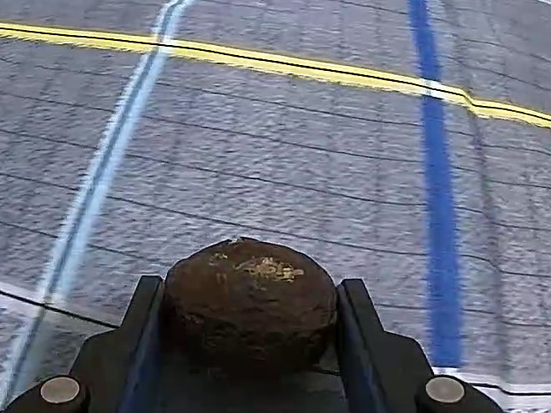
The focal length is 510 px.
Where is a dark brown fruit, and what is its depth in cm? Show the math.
Location: (251, 305)
Endpoints: (166, 307), (336, 307)
Apparent span = 336 - 166 = 170 px
Actual span ~ 3.6 cm
Depth = focal length * actual span / apparent span = 510 * 3.6 / 170 = 10.8 cm
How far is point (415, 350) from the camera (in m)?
0.09
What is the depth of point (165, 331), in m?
0.11
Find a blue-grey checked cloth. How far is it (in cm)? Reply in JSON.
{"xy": [337, 137], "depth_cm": 16.8}
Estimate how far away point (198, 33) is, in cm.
20.1
